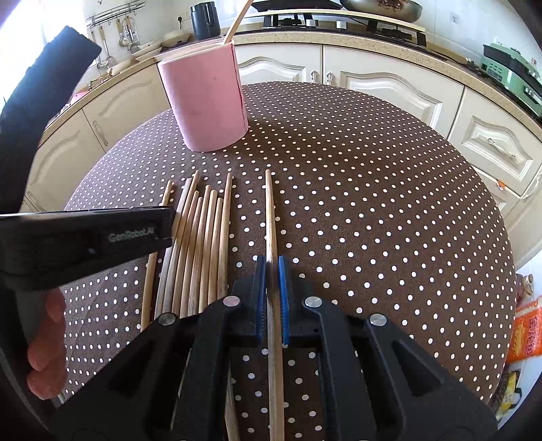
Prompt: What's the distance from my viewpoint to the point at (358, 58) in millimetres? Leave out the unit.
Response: 415

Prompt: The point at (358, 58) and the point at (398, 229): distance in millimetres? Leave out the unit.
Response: 515

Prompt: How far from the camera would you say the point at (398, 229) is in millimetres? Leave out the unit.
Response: 138

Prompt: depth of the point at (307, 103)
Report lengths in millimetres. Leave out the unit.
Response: 275

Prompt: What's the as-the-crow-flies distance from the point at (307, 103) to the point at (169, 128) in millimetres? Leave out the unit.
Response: 210

